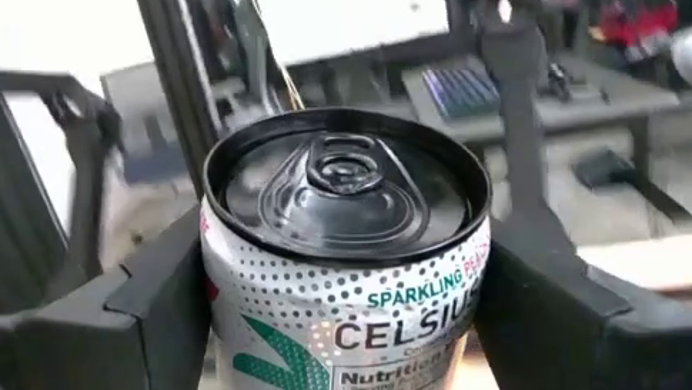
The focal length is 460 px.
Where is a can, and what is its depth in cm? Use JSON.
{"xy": [347, 196], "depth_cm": 8.5}
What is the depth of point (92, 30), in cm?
296.4
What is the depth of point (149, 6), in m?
0.480
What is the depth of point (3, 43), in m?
2.264
